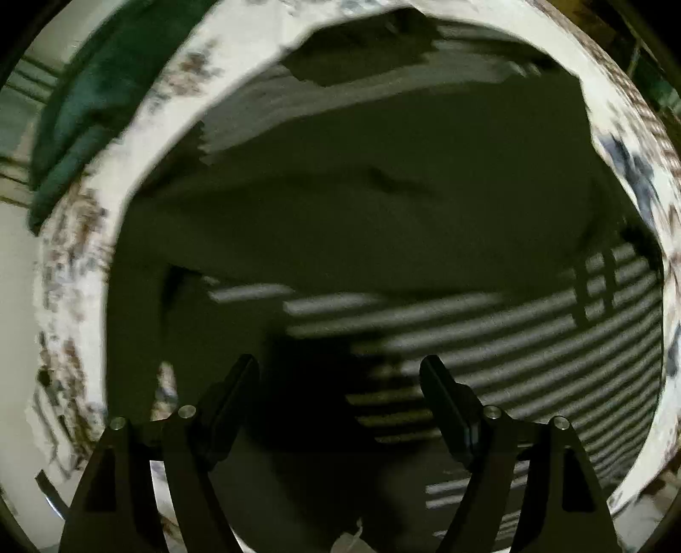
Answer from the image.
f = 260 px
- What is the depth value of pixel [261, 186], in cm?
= 17.8
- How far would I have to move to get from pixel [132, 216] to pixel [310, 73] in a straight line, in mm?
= 242
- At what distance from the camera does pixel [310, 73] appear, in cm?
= 17.9
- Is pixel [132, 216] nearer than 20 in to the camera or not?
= Yes.
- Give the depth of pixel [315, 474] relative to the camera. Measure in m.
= 0.153
